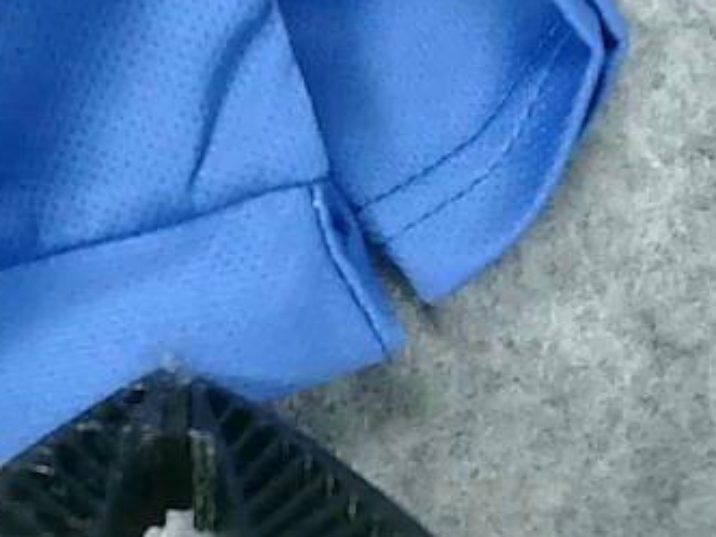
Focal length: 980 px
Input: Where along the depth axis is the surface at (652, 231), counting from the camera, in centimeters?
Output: 14.6 cm
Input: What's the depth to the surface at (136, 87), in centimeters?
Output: 12.6 cm
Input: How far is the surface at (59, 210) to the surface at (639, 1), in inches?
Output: 3.5 in
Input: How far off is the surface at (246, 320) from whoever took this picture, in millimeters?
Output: 127 mm
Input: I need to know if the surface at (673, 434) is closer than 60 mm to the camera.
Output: Nope
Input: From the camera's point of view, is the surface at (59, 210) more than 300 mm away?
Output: Nope
